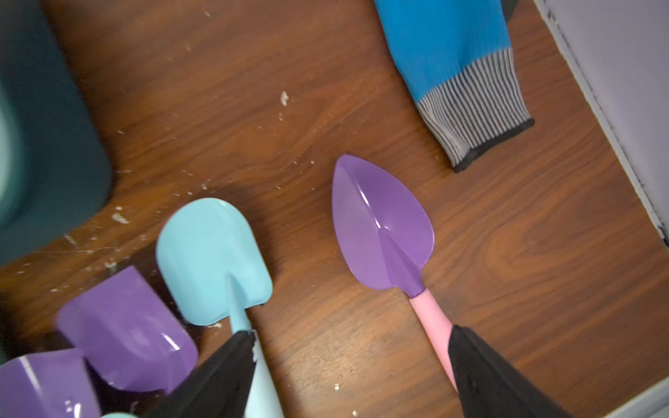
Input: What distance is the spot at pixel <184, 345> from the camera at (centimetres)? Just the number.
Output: 18.6
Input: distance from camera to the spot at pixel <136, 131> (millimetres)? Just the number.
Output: 206
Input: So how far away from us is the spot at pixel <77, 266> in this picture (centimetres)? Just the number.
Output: 19.7
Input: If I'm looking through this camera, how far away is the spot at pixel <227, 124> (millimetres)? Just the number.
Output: 207
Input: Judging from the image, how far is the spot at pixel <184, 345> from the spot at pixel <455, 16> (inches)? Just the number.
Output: 13.4
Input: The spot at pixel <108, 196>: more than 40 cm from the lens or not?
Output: No
